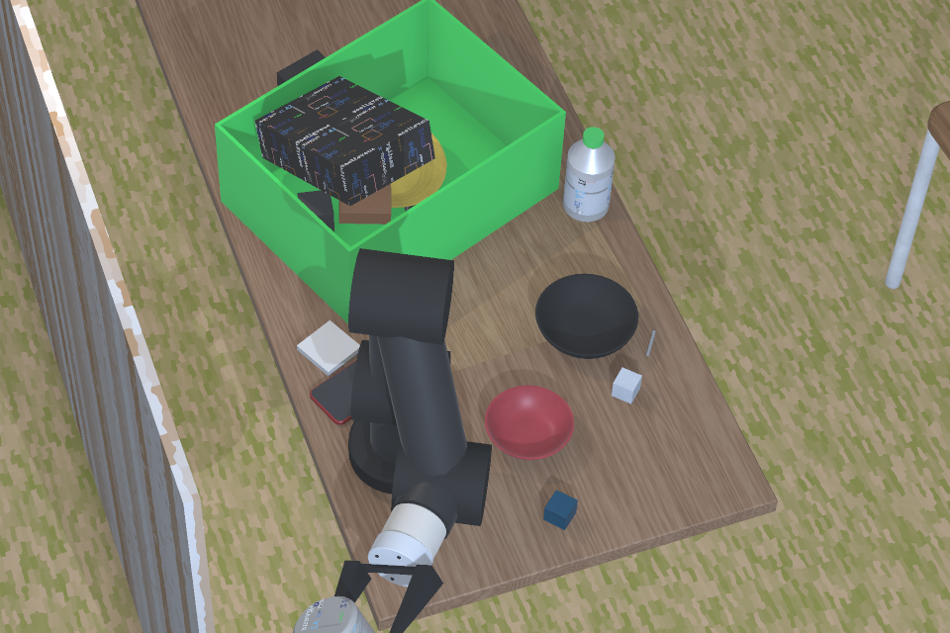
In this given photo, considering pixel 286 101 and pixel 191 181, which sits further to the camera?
pixel 191 181

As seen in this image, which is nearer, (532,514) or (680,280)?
(532,514)

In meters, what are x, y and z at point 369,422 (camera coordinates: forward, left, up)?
(3.190, 0.143, -0.144)

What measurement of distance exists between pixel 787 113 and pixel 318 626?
2.09 meters

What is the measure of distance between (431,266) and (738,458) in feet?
1.95

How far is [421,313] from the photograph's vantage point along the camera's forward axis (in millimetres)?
2860

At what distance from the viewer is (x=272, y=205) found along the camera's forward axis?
3316 mm

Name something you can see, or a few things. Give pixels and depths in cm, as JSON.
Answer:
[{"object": "bowl", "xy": [586, 316], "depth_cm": 335.0}]

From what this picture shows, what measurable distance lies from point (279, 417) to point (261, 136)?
2.895ft

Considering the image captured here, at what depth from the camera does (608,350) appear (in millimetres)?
3303

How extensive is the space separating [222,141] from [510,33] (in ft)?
1.89

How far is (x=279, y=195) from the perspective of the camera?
327.8cm

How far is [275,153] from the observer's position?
132.07 inches

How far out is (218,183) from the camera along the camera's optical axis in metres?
3.48

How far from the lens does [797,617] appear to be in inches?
154.43

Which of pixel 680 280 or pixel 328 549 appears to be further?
pixel 680 280

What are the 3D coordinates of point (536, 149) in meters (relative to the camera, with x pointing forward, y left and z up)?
(3.374, -0.089, 0.239)

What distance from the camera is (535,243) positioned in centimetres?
343.2
